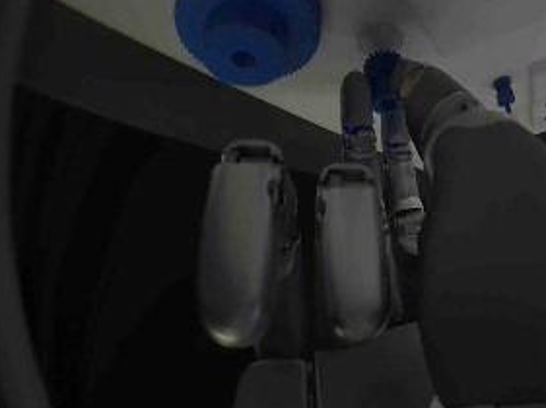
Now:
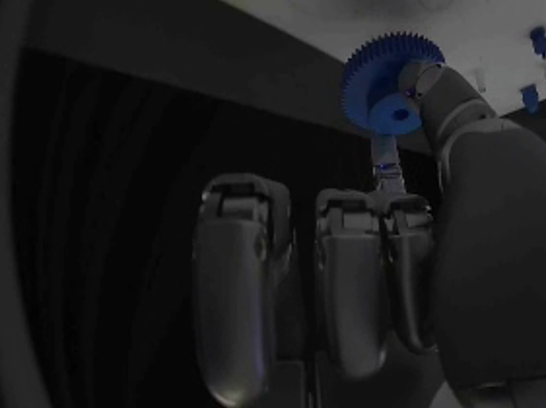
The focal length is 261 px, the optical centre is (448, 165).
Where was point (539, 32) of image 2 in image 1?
[503, 82]
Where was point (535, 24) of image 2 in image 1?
[499, 73]
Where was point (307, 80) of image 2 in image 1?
[244, 121]
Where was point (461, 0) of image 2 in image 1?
[409, 47]
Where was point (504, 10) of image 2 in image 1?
[461, 59]
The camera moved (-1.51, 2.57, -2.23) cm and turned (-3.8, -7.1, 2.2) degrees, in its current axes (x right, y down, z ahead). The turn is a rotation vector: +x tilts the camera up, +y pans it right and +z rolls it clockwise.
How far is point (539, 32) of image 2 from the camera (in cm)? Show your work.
Same point in image 1: (503, 82)
Lens distortion: too large to triangulate
Depth ≈ 20.0 cm
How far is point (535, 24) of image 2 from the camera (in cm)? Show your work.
Same point in image 1: (499, 73)
Lens distortion: too large to triangulate
Depth ≈ 19.4 cm
